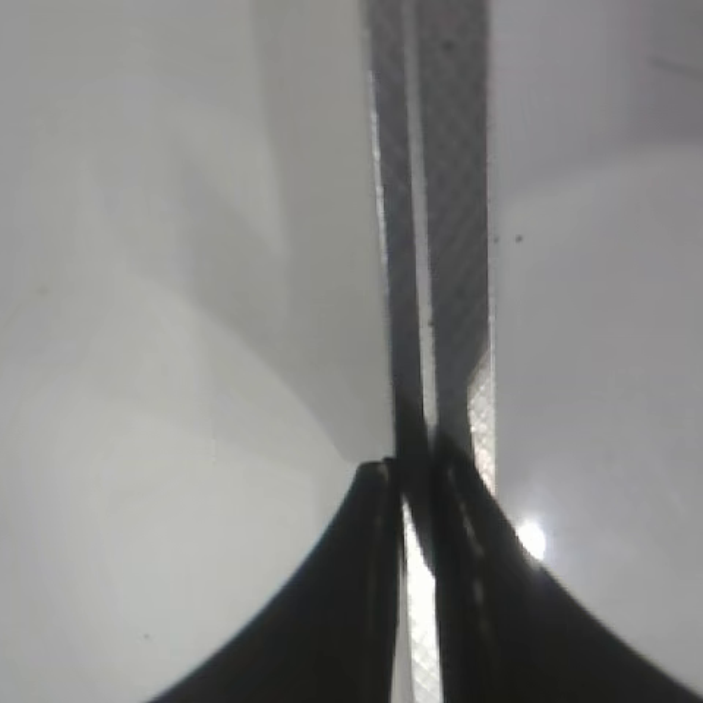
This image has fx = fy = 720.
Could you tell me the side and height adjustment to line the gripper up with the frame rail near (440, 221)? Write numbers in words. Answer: Three millimetres right; fifty-one millimetres up.
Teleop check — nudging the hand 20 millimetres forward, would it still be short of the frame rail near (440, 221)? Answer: No.
